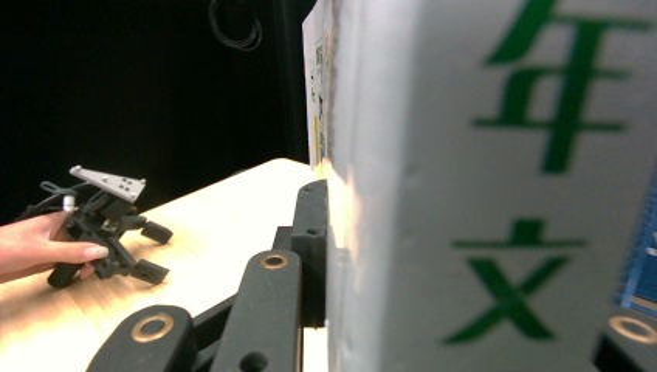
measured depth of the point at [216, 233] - 533 mm
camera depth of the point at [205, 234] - 532 mm
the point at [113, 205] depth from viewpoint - 420 mm
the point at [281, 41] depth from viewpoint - 1620 mm
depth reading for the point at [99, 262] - 398 mm
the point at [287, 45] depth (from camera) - 1602 mm
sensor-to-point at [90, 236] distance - 404 mm
